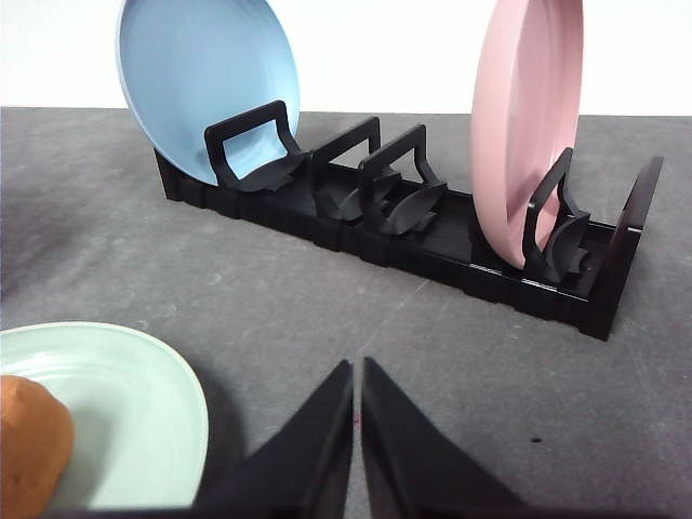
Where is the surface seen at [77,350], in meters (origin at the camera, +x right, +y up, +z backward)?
(-0.159, -0.053, -0.282)

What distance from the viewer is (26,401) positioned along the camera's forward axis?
0.208 metres

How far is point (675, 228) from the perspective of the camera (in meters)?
0.417

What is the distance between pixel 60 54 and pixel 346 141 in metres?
0.575

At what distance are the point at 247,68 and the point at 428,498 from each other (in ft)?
1.641

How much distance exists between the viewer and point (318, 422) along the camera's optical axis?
9.1 cm

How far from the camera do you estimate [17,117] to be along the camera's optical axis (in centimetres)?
72.5

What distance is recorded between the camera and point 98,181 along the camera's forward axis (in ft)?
1.714

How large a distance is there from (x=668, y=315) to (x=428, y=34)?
47.9 cm

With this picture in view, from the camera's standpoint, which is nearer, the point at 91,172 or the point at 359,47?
the point at 91,172

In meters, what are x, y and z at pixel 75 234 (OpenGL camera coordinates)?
(-0.244, 0.021, -0.427)

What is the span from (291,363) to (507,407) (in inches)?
4.90

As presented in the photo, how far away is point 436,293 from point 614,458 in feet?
0.486

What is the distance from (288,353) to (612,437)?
0.181 meters

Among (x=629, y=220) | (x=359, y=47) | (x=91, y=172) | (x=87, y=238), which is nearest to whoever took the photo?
(x=629, y=220)

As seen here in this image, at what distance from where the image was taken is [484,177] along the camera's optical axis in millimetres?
266

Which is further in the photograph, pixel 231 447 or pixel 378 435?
pixel 231 447

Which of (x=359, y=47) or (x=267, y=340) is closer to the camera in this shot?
(x=267, y=340)

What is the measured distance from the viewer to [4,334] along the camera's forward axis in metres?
0.279

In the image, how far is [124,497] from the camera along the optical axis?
0.716 feet

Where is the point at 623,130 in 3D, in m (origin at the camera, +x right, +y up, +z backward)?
(0.338, 0.162, -0.621)

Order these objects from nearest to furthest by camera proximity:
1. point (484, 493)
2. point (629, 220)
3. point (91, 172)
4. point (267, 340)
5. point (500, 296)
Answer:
point (484, 493), point (629, 220), point (267, 340), point (500, 296), point (91, 172)

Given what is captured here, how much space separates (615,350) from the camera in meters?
0.296
